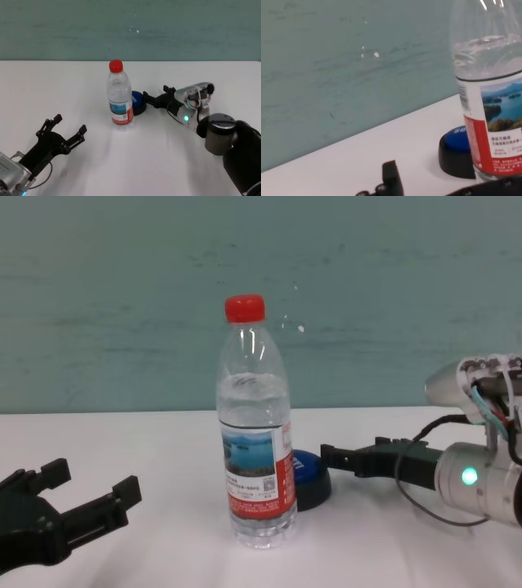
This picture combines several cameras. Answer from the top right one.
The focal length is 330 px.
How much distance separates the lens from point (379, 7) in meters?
0.57

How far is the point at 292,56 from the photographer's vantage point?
51.1cm

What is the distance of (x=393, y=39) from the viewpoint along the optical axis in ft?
1.94

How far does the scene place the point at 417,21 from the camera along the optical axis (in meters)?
0.61

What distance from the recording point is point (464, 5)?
279 mm

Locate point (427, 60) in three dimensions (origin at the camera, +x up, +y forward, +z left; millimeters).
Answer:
(71, 632, -67)

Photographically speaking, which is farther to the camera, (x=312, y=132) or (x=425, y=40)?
(x=425, y=40)

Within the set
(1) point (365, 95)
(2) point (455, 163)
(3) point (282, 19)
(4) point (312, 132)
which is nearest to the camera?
(2) point (455, 163)

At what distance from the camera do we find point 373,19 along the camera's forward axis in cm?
56.6

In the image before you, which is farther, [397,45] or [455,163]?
[397,45]

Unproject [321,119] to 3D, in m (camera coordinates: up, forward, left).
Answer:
(-0.036, 0.549, 0.115)

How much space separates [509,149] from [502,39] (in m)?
0.09

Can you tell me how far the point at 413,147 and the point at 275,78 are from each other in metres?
0.23

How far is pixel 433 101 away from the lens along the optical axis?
25.73 inches

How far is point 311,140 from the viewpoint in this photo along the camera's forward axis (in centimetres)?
54.6

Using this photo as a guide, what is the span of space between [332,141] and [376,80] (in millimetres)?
130

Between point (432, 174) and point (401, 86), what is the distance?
243 mm

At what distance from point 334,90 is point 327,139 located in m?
0.08

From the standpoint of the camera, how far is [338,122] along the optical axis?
22.22 inches

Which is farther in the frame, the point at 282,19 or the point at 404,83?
the point at 404,83

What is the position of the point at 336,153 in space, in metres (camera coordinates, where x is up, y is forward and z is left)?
(-0.087, 0.517, 0.085)

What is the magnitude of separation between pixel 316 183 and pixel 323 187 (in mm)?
17

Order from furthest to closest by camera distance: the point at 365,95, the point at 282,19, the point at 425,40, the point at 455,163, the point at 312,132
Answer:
the point at 425,40, the point at 365,95, the point at 312,132, the point at 282,19, the point at 455,163
